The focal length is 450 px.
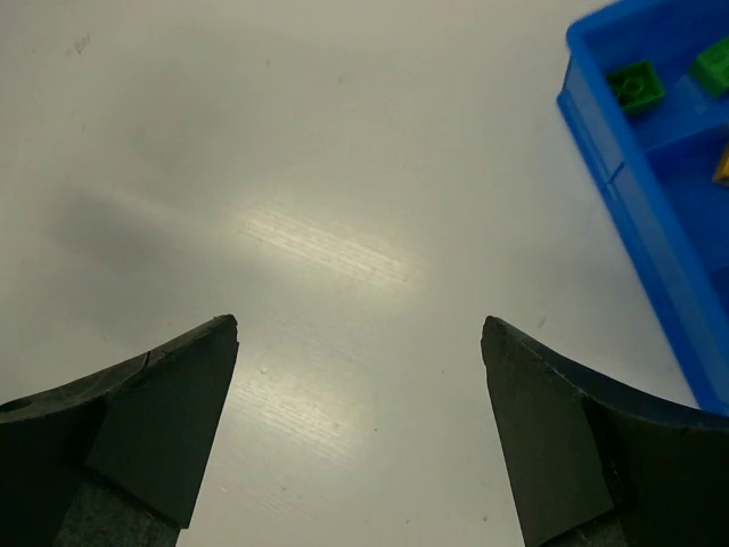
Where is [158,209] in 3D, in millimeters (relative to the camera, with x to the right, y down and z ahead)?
(-214, -62, 444)

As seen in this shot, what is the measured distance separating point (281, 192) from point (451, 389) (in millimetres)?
228

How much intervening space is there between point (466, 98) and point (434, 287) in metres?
0.164

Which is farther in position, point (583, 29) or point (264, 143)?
point (264, 143)

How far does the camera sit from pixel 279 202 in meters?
0.410

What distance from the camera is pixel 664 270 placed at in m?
0.281

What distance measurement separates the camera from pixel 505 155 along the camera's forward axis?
0.365m

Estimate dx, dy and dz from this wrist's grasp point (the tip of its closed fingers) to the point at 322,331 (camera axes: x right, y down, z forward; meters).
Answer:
(-0.038, 0.032, 0.233)

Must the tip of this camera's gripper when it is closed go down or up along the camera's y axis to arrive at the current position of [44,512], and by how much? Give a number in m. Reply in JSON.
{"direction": "down", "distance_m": 0.018}

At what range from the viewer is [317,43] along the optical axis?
42.6cm

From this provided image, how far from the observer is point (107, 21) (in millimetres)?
500

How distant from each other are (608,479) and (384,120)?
14.49 inches

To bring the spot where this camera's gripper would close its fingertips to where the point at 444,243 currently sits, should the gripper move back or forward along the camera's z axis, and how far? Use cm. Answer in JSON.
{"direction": "forward", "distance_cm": 21.7}

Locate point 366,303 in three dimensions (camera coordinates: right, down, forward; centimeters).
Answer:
(-0.6, 2.7, 37.6)

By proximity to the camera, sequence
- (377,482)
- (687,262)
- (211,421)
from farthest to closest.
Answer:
(377,482) → (687,262) → (211,421)

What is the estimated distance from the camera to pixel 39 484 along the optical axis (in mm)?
63

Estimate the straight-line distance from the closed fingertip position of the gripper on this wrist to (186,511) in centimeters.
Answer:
7.0

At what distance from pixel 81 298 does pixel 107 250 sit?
56 millimetres

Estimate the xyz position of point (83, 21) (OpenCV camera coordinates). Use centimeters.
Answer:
(-33.4, -28.8, 50.9)

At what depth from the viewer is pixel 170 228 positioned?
43.7cm

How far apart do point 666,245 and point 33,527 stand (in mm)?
293

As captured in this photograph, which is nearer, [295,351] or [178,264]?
[295,351]

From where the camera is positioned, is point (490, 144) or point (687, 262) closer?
point (687, 262)

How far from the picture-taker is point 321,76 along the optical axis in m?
0.419

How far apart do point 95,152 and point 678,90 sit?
54.8cm

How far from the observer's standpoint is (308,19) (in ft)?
1.417

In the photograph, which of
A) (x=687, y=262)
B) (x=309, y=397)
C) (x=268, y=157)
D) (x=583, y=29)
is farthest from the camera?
(x=268, y=157)
